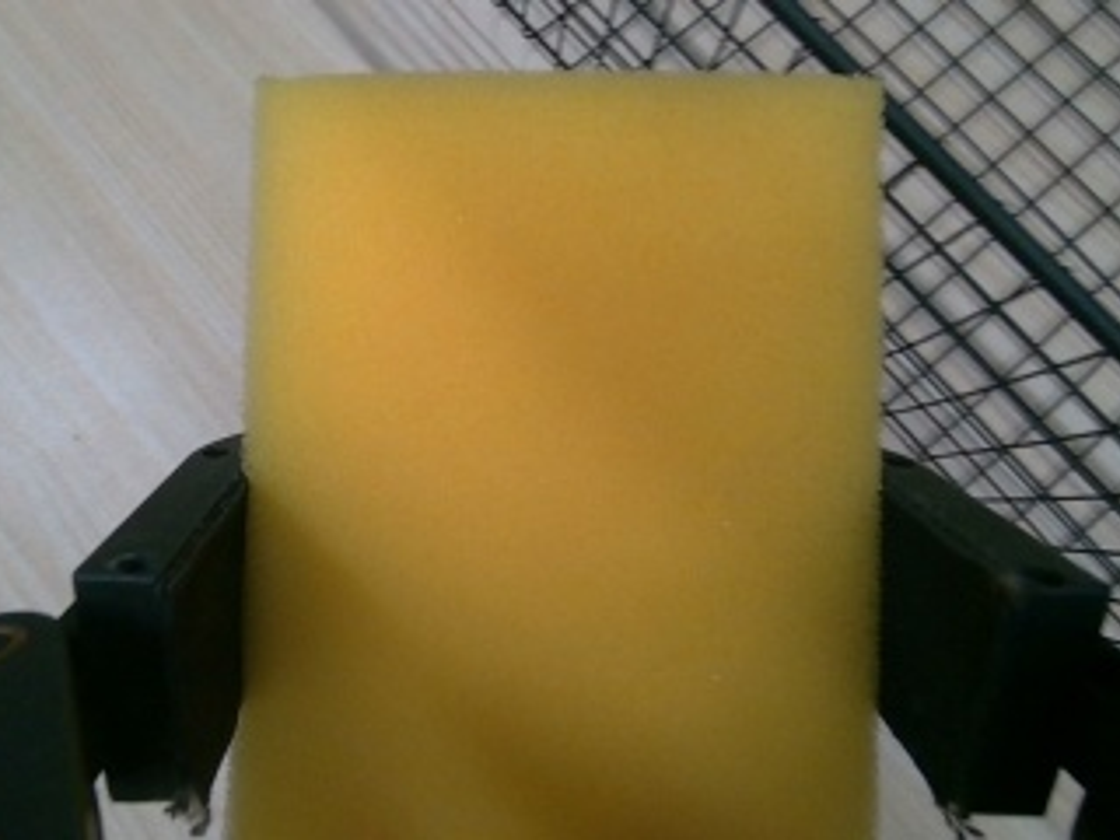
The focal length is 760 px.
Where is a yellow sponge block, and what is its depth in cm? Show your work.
Pixel: (565, 365)
Endpoints: (245, 455), (875, 460)
Span in pixels = √((875 - 245)² + (460 - 455)²) = 630 px
Actual span ≈ 6.6 cm
Distance = focal length × actual span / span in pixels = 760 × 6.6 / 630 = 8.0 cm
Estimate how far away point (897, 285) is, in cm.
18.7
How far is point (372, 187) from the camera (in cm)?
7.4
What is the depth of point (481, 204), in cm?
7.4
